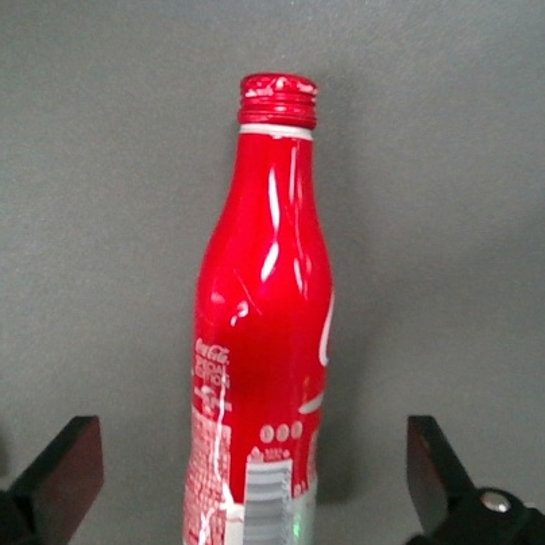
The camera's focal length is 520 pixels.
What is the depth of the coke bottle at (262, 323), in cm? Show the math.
Physical size ≈ 4.7 cm
Endpoints: (195, 319), (329, 328)
Size in pixels = √((329 - 195)² + (328 - 319)²) = 134 px
Distance = focal length × physical size / size in pixels = 520 × 4.7 / 134 = 18.2 cm
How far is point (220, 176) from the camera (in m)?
0.22
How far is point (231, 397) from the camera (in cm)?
17.5
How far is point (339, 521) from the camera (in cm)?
23.4
